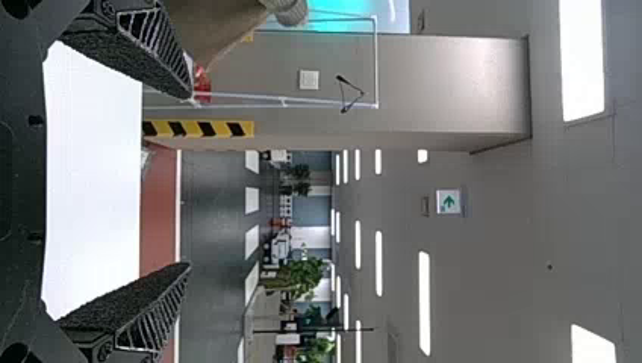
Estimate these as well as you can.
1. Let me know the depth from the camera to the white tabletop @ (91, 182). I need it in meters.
0.496 meters.
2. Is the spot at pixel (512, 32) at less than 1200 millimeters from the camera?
No.
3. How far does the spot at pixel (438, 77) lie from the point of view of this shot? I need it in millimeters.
2211 millimeters.
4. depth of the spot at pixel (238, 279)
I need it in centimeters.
587.4 centimeters.
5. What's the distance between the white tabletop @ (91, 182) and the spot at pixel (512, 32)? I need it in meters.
2.845 meters.
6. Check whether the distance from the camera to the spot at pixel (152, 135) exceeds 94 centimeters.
Yes.
